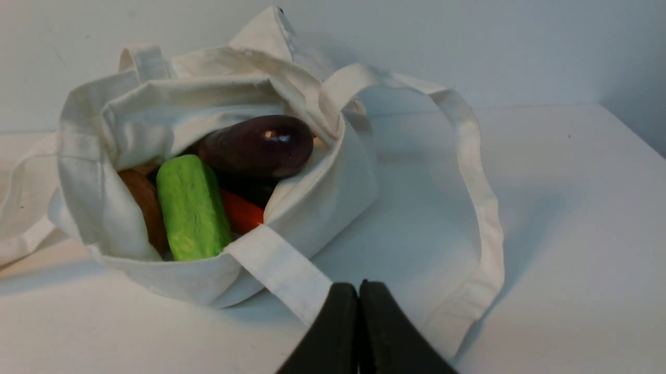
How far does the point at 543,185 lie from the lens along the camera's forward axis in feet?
1.399

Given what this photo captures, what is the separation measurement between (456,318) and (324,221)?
107 mm

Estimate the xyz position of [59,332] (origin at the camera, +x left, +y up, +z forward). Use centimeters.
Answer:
(19.5, -9.4, 32.5)

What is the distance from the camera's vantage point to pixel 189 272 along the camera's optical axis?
10.95 inches

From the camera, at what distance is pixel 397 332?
0.089 meters

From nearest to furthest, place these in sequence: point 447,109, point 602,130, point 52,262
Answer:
point 447,109 → point 52,262 → point 602,130

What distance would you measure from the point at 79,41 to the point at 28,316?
0.329 metres

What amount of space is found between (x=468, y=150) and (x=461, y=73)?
255 mm

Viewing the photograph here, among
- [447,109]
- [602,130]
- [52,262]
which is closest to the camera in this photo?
[447,109]

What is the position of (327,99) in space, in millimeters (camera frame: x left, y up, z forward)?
(11, 66, 324)

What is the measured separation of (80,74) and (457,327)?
51.1 centimetres

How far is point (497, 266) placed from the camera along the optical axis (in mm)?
329

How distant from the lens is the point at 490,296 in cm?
31.5

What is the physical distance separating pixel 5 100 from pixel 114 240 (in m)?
0.406

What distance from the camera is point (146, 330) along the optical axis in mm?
322

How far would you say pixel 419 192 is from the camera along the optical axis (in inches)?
17.04

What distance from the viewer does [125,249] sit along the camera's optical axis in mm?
315

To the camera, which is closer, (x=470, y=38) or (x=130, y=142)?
(x=130, y=142)

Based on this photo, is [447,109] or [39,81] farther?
[39,81]

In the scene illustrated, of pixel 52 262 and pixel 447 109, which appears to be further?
pixel 52 262

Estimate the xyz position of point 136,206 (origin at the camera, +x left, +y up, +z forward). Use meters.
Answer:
(0.141, -0.008, 0.323)

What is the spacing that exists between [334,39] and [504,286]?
1.071 feet

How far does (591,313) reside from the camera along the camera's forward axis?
0.303 metres
